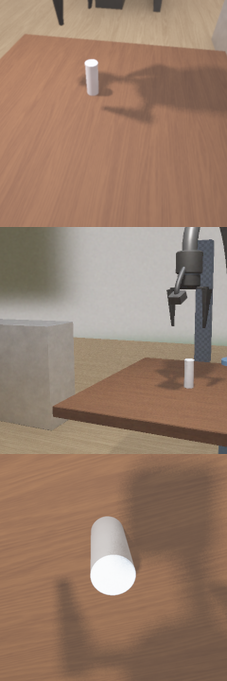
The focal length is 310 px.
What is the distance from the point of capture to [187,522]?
269 mm

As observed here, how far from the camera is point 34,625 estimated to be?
304mm

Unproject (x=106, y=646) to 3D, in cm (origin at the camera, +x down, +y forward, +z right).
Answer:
(8.0, 31.9, -0.8)

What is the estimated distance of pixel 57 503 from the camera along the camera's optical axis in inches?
10.00

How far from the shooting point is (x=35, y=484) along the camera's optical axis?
0.808 feet

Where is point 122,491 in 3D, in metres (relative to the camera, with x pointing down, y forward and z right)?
(-0.061, 0.254, 0.007)

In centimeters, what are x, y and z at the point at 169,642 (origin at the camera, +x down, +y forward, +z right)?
(7.5, 32.1, 5.6)

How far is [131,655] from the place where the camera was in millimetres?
326

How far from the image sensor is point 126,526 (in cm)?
26.6

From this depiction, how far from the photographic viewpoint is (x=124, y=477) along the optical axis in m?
0.249

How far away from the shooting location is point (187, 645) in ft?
1.062

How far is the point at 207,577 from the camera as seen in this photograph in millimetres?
292
